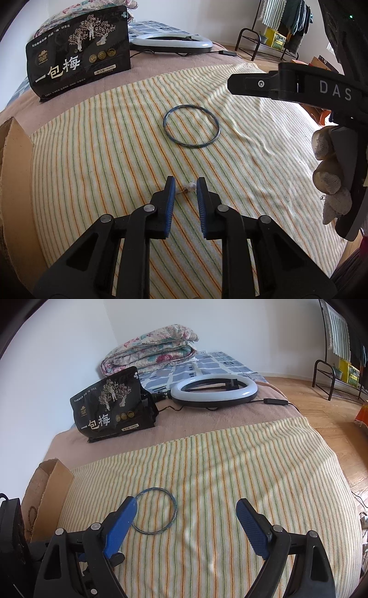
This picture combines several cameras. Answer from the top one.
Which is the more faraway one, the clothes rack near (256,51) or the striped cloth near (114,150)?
The clothes rack.
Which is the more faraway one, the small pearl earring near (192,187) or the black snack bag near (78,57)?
The black snack bag.
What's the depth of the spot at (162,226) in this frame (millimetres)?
64mm.
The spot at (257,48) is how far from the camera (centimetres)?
120.7cm.
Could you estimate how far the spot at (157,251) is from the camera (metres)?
0.092m.
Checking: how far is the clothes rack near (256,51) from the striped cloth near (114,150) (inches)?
71.5in.
